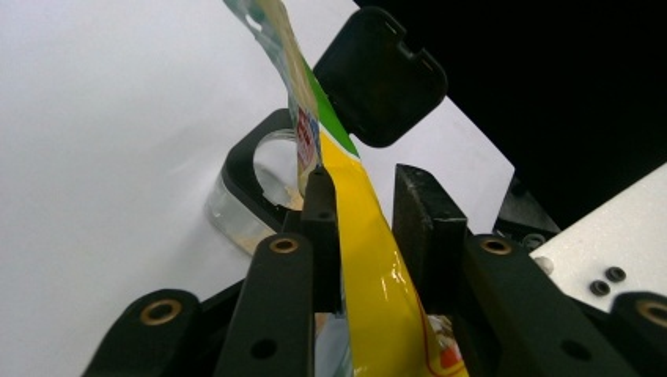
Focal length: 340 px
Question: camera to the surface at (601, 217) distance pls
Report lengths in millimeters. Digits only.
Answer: 107

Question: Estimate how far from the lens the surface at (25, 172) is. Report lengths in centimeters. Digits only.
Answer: 21.7

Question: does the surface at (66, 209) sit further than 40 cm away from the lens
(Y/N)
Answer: N

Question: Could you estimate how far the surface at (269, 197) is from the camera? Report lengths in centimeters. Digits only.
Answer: 20.0

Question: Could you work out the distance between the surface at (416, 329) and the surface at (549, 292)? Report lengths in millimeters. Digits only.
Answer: 27

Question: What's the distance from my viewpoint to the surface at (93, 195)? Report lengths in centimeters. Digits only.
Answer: 23.0

